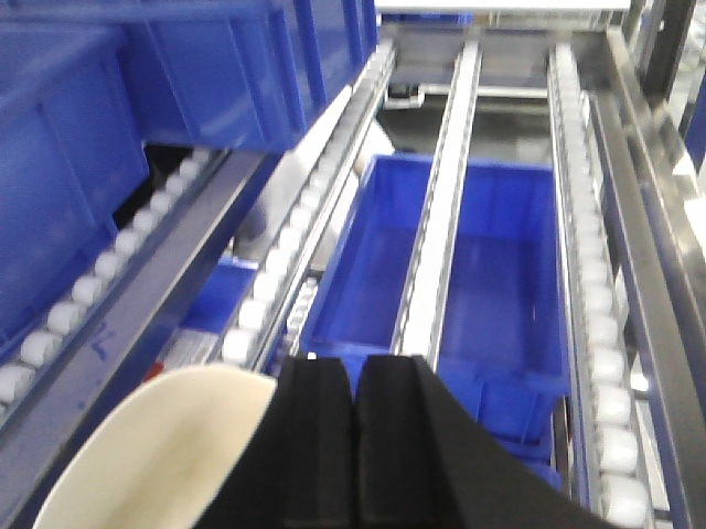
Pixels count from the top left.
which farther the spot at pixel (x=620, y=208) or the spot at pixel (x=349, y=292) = the spot at pixel (x=349, y=292)
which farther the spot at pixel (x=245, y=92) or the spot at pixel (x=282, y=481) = the spot at pixel (x=245, y=92)
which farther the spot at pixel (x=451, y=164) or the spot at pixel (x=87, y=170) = the spot at pixel (x=451, y=164)
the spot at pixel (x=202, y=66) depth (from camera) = 59.2cm
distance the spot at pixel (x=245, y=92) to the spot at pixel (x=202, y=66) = 5.1cm
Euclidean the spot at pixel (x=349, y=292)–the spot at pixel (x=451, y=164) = 34.4cm
